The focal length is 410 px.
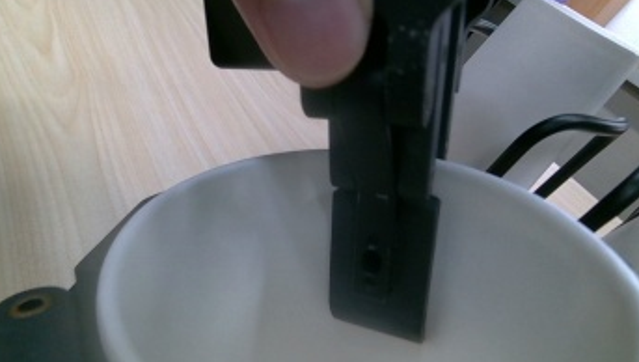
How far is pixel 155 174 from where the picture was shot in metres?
0.21

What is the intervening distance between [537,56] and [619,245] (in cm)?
7.8

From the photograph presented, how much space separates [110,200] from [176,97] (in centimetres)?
10.4

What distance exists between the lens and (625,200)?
137mm

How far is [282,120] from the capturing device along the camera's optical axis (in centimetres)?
30.9

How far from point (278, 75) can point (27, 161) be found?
22.0 centimetres

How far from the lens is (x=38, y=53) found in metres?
0.24

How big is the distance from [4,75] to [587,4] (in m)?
4.60

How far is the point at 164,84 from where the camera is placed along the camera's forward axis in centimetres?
27.5

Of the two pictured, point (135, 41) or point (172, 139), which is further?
point (135, 41)

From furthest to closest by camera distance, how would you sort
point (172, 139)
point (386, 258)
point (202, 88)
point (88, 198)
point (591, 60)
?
1. point (202, 88)
2. point (172, 139)
3. point (88, 198)
4. point (591, 60)
5. point (386, 258)

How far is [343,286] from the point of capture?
3.23 inches

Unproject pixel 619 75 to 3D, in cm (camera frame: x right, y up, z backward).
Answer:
(12.0, 4.2, -17.0)

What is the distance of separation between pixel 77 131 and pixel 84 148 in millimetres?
14

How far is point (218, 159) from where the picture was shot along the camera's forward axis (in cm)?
24.5

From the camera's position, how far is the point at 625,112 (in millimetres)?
1352

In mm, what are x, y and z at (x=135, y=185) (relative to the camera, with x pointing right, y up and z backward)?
(-95, -2, -202)

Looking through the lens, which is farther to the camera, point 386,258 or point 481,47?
point 481,47

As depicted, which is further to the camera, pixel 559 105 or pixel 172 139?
pixel 172 139

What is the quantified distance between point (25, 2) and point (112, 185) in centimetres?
18.1

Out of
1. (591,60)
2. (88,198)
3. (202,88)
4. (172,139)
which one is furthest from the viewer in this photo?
(202,88)

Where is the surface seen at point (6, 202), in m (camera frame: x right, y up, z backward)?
(-0.134, -0.009, -0.165)

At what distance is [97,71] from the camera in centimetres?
25.4
